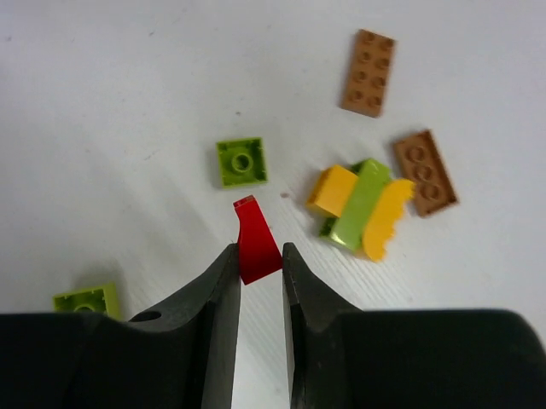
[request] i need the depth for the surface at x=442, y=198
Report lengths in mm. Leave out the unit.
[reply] 264
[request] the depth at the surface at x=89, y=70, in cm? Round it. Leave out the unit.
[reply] 23
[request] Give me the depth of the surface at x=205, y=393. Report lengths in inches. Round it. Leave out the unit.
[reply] 3
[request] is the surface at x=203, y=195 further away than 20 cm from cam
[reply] yes
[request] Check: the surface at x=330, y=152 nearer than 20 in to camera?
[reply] yes
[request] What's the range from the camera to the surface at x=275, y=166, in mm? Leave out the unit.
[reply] 252
